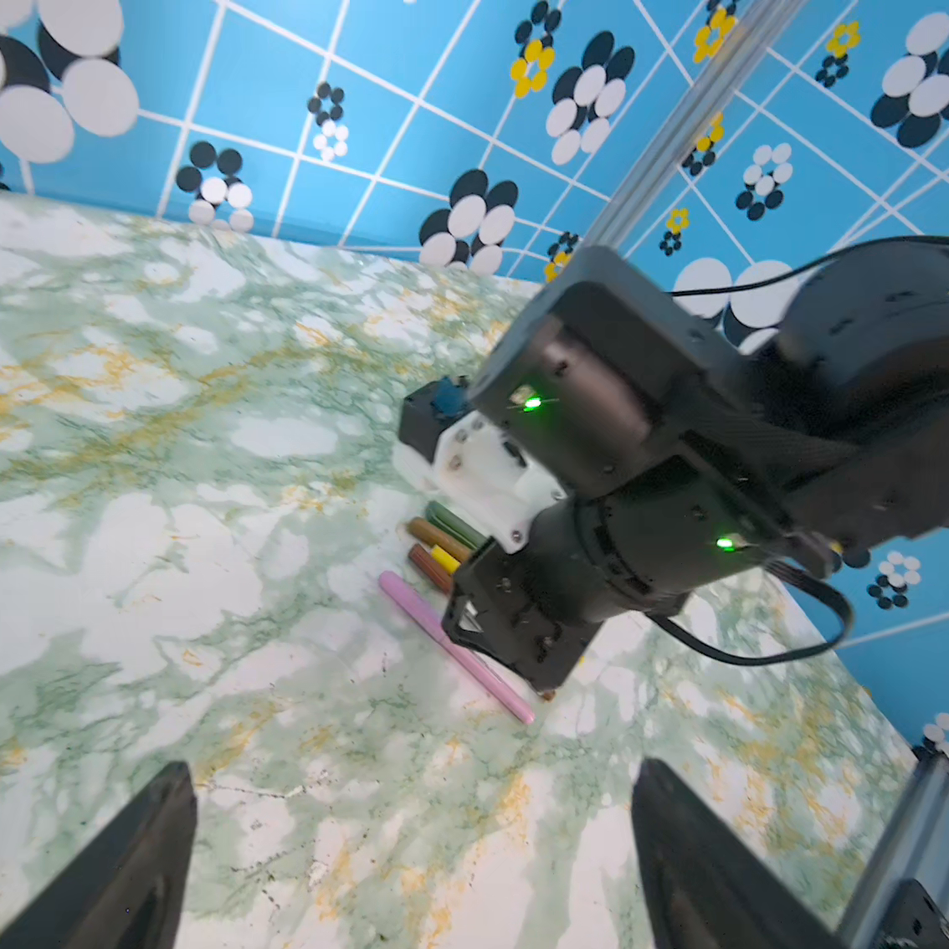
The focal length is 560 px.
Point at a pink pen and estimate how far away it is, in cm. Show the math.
Location: (402, 594)
Edge pixels: (381, 573), (532, 719)
Span in pixels = √((532 - 381)² + (719 - 573)²) = 210 px
Actual span ≈ 13.9 cm
Depth = focal length · actual span / span in pixels = 560 · 13.9 / 210 = 37.1 cm
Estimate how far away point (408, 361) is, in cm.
57.3
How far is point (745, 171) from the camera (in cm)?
72.3
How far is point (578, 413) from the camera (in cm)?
18.9
